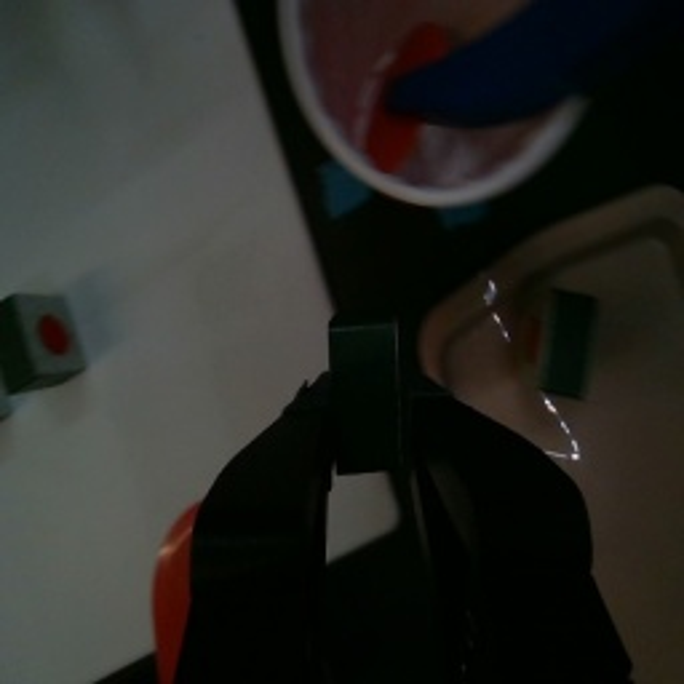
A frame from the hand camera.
### Give me the range from the camera to the spot at (68, 175).
25.5 cm

### Tell me if the spot at (466, 370) is nearer to the camera than 10 cm. Return a boolean.
false

### I want to know how far the spot at (28, 118) is from the camera.
25.6 cm

### Work out how far the spot at (89, 623) is from the camera's viewpoint.
26.2 cm

### Please give distance of the spot at (466, 370) from the spot at (28, 118).
29.0 cm

